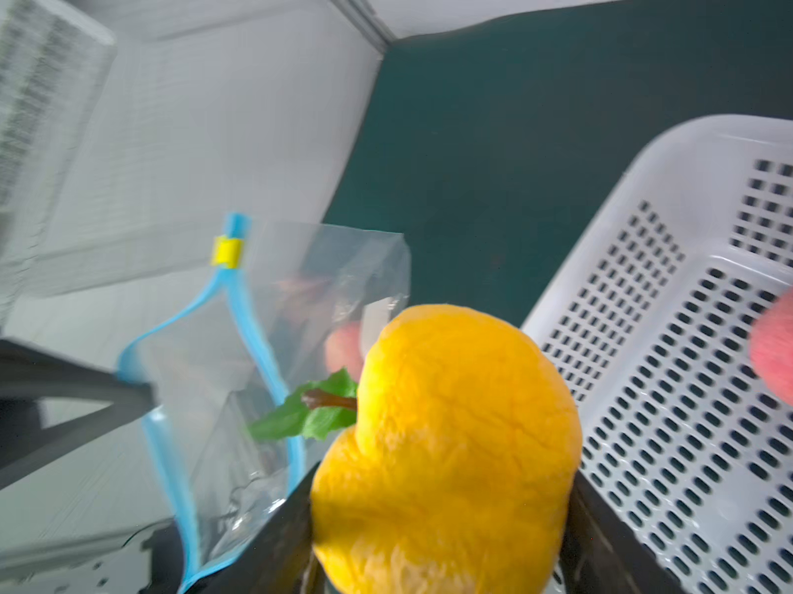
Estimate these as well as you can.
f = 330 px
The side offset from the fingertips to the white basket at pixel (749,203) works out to 0.194 metres right.
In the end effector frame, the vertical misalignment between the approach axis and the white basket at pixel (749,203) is 0.042 metres up.
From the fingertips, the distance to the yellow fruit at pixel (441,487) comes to 0.029 metres.
